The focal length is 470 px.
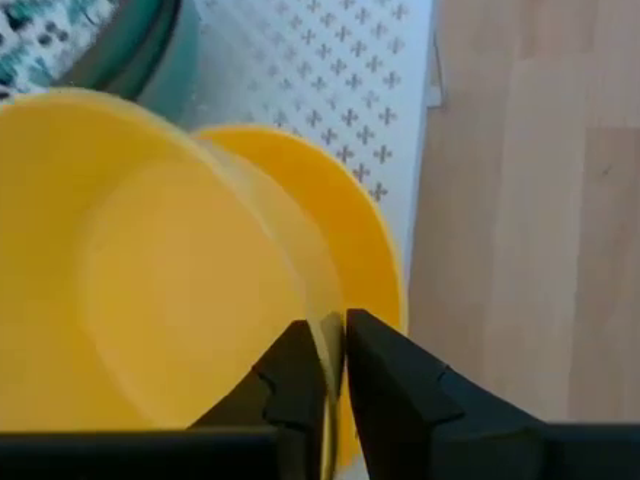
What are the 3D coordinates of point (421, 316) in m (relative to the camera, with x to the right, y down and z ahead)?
(0.064, 0.049, 0.308)

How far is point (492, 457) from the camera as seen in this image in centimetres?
4.5

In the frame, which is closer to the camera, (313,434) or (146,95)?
(313,434)

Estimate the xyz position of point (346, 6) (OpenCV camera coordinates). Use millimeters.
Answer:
(11, -104, 211)

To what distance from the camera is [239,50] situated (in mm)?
223

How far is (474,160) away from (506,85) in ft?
0.184

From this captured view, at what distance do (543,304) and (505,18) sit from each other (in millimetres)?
197

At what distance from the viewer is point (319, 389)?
0.072 metres

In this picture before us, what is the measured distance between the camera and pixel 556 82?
0.315m

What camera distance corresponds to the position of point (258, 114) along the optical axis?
8.36 inches

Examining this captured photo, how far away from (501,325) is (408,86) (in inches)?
6.62

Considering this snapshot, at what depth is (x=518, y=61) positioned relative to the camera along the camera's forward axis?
0.325 m

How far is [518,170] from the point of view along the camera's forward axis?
310mm

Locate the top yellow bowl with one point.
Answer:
[108, 268]

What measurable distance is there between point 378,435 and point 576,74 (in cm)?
31.0

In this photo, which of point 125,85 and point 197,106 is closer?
point 125,85

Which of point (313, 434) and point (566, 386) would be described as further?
point (566, 386)

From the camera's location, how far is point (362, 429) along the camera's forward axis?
91 millimetres
